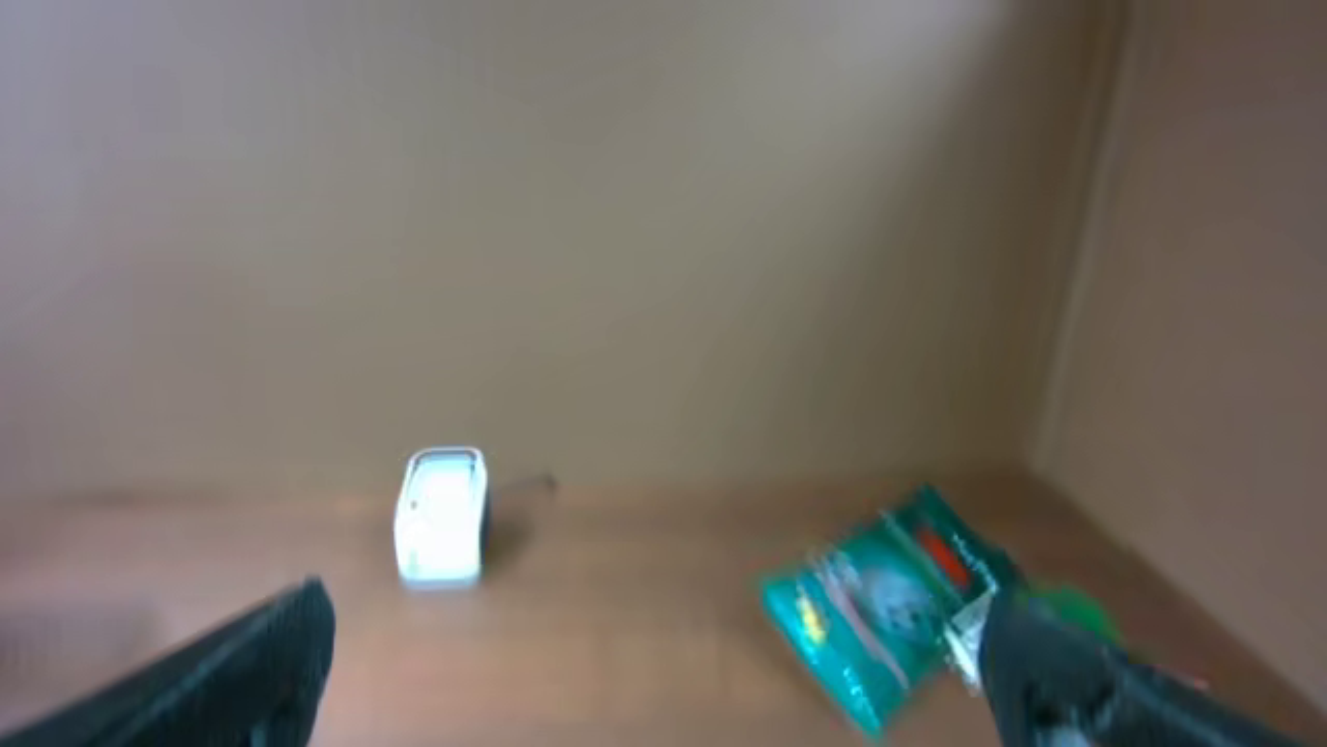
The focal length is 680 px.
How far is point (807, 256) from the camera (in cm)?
81.3
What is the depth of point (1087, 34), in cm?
73.4
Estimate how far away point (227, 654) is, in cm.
7.2
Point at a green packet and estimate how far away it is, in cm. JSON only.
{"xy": [871, 609], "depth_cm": 61.6}
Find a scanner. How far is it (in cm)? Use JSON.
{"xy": [442, 515], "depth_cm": 73.4}
